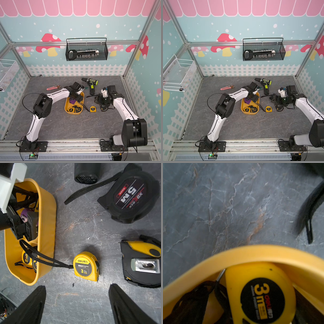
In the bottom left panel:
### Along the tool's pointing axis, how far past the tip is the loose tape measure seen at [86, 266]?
3.4 inches.

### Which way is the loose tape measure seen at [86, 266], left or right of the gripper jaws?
Right.

